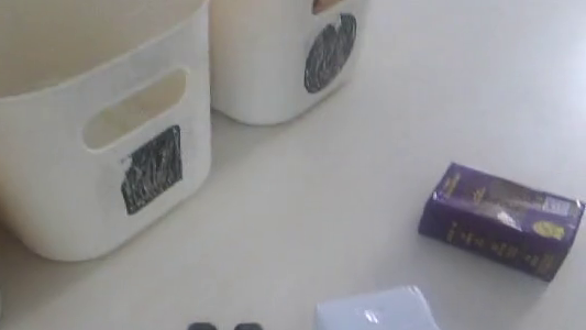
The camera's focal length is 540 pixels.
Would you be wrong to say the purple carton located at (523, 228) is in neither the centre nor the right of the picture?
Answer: Yes.
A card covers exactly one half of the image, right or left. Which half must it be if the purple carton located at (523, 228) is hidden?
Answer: Right.
